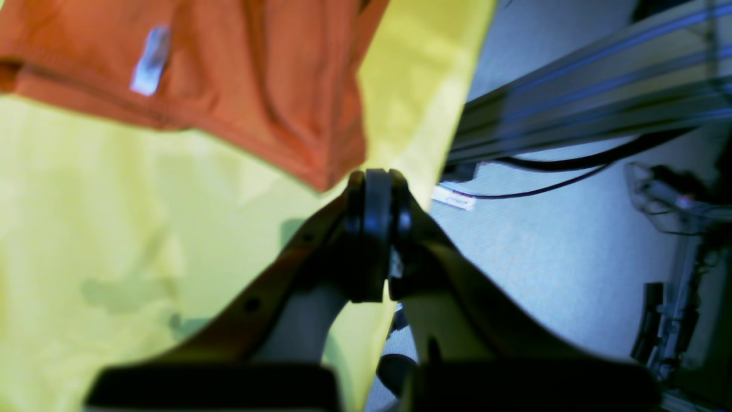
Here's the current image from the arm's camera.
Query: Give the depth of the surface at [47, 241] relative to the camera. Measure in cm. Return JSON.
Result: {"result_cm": 17.2}
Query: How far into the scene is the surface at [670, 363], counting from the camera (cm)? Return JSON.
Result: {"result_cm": 134.8}
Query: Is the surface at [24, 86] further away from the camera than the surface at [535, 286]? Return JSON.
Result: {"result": false}
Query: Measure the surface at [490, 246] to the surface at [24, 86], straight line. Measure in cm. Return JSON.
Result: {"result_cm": 122.8}
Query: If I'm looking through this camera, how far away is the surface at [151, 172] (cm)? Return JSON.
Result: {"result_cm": 18.5}
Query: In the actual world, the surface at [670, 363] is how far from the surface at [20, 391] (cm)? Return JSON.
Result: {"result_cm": 201.0}
